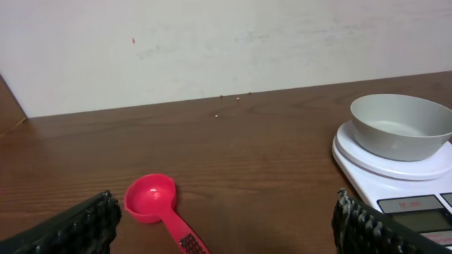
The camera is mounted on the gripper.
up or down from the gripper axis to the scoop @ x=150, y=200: down
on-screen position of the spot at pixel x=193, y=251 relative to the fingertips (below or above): below
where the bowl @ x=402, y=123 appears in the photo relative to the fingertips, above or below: above
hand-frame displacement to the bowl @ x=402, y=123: right 26.5 cm; down 7.3 cm; forward 24.1 cm
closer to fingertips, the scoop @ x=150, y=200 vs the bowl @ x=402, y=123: the scoop
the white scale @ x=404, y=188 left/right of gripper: right
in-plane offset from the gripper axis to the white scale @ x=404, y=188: right 21.1 cm; down 11.2 cm
